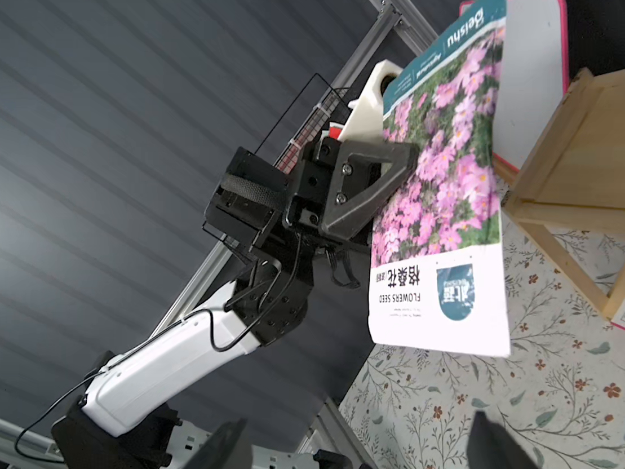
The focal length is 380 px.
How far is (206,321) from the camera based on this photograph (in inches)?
15.48

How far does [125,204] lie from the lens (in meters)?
0.703

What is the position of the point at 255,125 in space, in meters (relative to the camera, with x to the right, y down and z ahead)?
(-0.106, -0.196, 0.752)

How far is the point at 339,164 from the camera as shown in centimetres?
27.9

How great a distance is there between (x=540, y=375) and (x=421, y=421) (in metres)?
0.213

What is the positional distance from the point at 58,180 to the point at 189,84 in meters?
0.256

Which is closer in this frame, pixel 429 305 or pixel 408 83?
pixel 429 305

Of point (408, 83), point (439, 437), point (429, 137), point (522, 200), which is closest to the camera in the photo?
point (429, 137)

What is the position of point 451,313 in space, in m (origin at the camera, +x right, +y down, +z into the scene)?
(0.064, 0.034, 0.168)

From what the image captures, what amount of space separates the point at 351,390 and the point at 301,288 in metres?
0.519

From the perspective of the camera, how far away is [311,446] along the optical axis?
0.819 meters

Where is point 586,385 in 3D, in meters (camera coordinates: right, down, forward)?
(0.334, 0.171, 0.422)

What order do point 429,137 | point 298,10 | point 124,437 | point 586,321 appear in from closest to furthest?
point 429,137 → point 124,437 → point 586,321 → point 298,10

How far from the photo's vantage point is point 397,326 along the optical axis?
207mm

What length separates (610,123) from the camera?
0.329m

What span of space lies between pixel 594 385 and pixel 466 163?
1.354ft

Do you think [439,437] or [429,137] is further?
[439,437]

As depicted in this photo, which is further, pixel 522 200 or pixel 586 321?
pixel 586 321

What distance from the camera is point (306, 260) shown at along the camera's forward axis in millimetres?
372

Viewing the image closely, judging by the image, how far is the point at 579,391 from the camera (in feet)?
1.397

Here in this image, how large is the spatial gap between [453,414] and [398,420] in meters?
0.118

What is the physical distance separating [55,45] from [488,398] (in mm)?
834

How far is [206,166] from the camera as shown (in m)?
0.734
